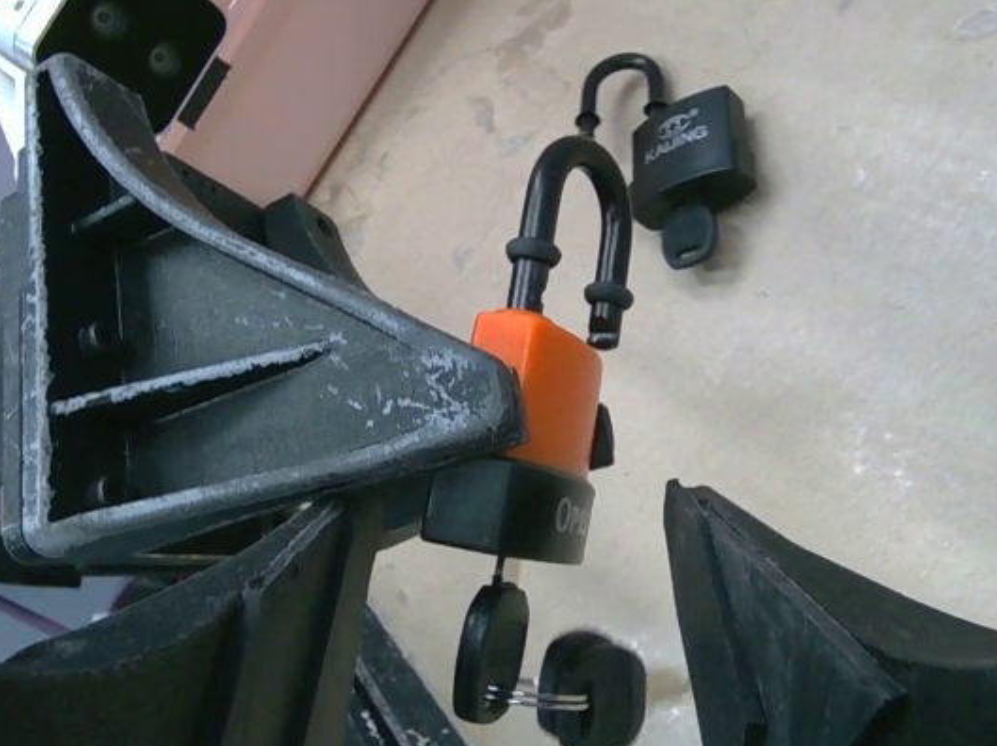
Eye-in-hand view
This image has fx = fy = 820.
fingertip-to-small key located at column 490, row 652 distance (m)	0.032
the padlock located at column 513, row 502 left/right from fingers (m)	0.001 left
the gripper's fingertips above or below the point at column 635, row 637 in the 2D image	above
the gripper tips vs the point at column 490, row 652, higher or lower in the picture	higher
